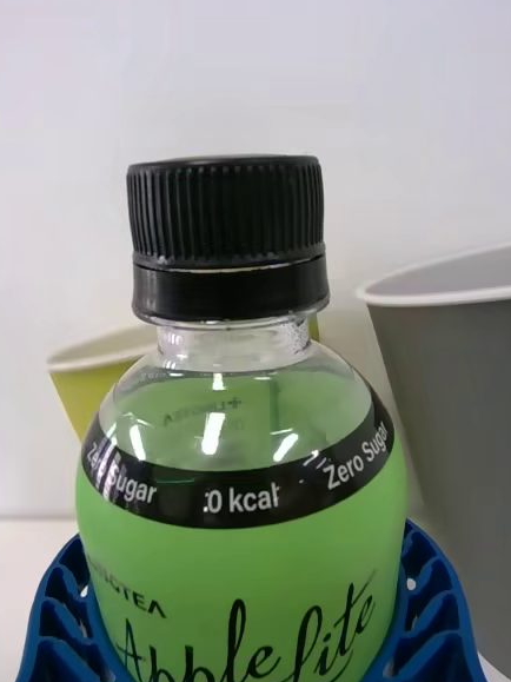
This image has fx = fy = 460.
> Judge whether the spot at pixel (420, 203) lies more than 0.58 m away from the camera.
no
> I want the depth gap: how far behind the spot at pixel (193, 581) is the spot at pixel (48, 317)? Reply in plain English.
Around 0.370 m deeper.
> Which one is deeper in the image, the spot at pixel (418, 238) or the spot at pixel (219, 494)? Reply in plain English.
The spot at pixel (418, 238) is farther.
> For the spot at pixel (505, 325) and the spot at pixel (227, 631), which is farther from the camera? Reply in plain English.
That's the spot at pixel (505, 325).
